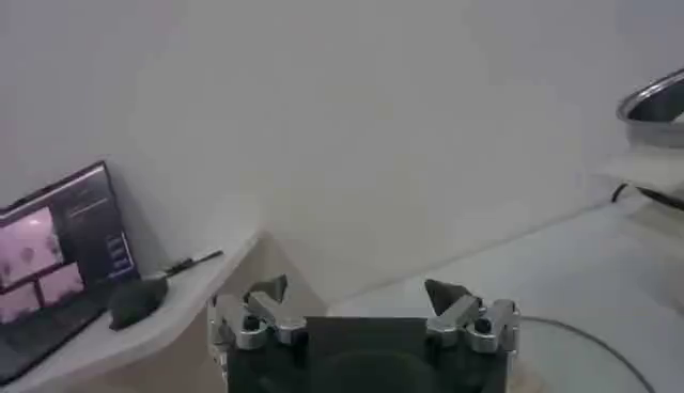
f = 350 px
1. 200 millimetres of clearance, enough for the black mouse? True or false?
true
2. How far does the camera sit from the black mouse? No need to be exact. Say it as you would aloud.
four hundred forty millimetres
